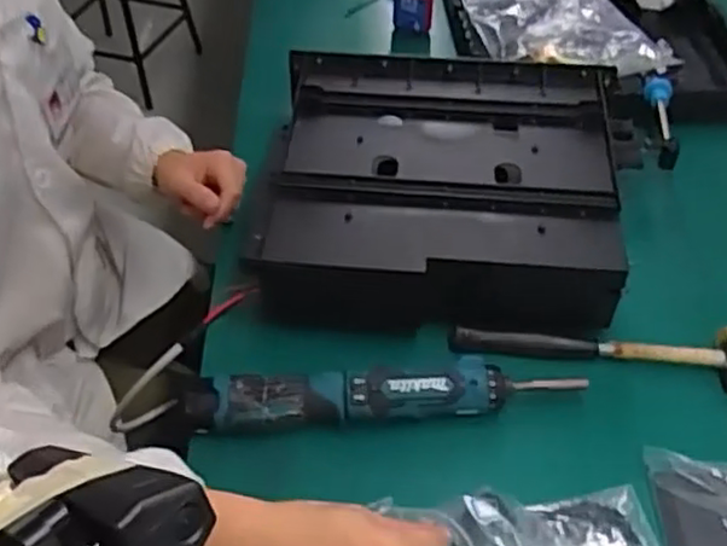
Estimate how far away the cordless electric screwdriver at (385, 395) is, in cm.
67.0
